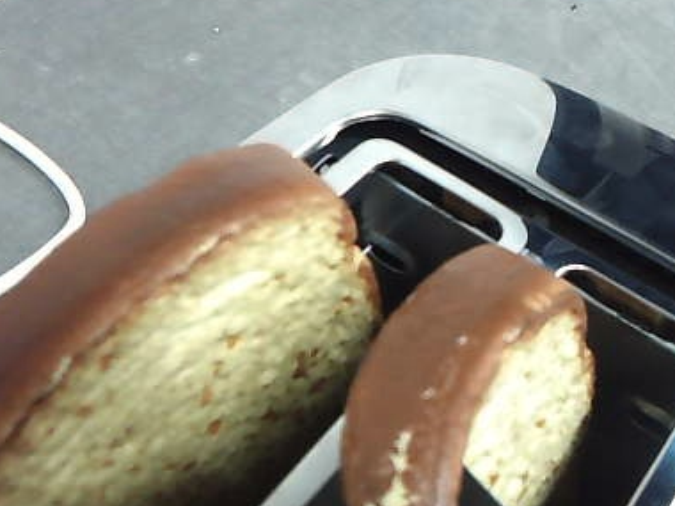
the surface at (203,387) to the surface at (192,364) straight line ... 7mm
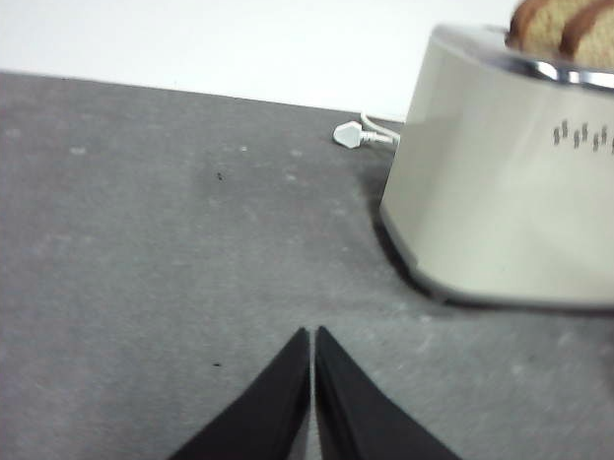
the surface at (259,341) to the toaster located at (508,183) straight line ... 188mm
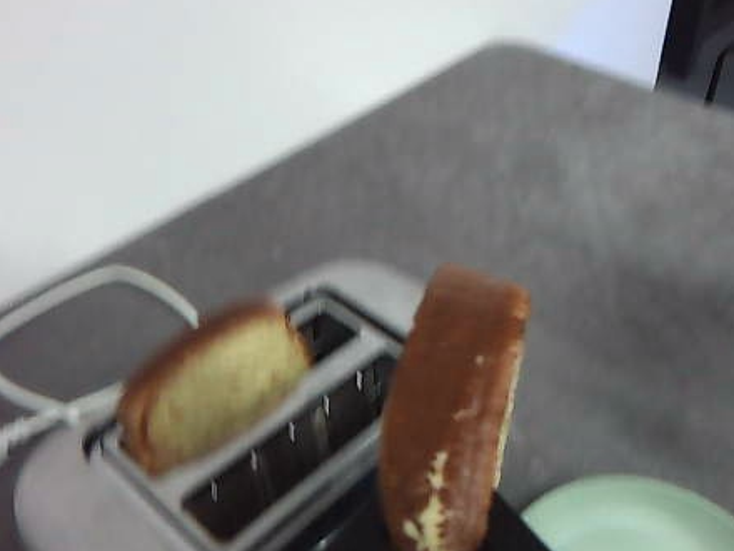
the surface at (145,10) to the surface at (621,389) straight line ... 551mm
